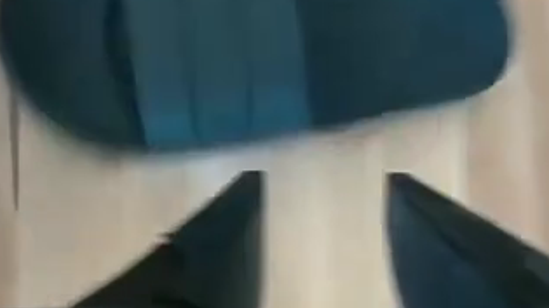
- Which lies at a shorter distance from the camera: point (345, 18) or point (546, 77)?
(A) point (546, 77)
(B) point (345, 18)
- (B)
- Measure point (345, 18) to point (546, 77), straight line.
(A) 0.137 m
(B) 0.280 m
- (A)
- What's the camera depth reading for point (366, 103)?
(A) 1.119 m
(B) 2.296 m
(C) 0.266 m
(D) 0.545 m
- (C)
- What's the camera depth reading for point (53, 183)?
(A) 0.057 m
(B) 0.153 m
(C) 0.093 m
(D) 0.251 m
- (D)
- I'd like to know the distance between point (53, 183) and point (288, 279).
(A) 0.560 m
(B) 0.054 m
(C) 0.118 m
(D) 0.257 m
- (C)
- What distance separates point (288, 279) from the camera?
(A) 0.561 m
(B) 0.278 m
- (B)
